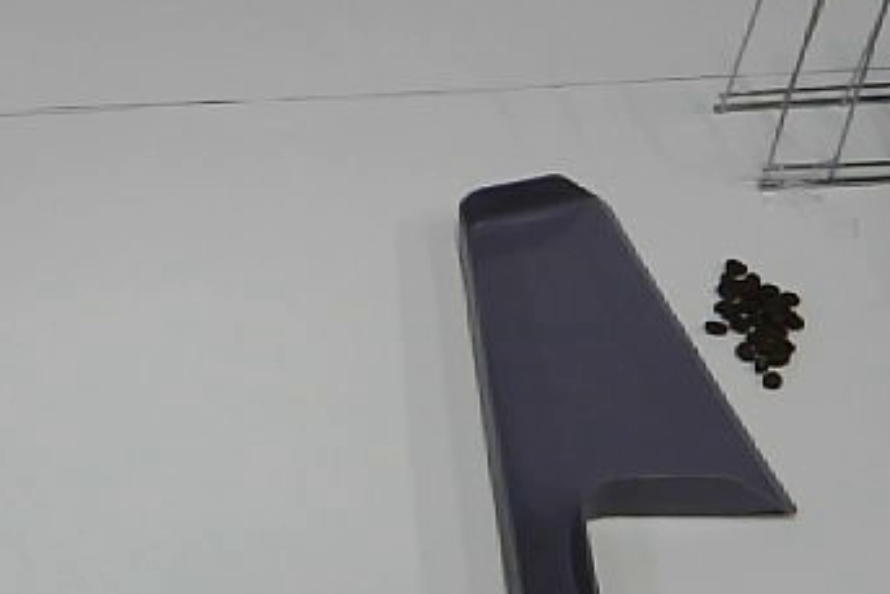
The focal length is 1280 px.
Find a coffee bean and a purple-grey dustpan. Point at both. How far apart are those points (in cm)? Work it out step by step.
Coffee bean: pixel (758, 320), depth ≈ 47.5 cm
Purple-grey dustpan: pixel (587, 364), depth ≈ 44.9 cm
Gap across the image ≈ 7.1 cm
Depth gap = 47.5 − 44.9 = 2.6 cm
Distance = √(gap across the image² + depth gap²) = √(7.1² + 2.6²) = 7.6 cm
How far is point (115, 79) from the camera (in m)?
0.576
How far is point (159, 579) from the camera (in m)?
0.400
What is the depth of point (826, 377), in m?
0.459
